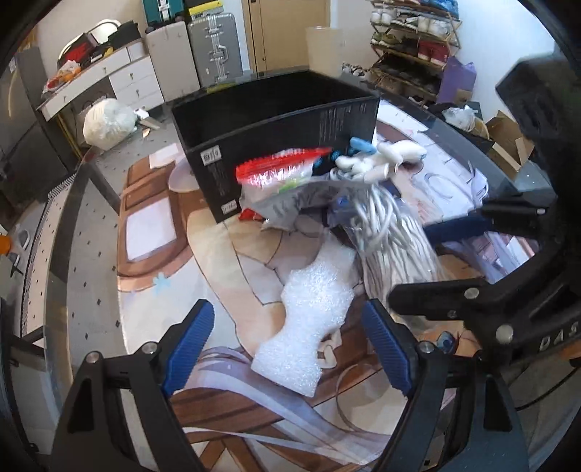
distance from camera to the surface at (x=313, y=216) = 179 millimetres
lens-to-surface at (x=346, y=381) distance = 112 millimetres
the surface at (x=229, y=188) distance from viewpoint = 156 millimetres
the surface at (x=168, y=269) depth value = 158 millimetres
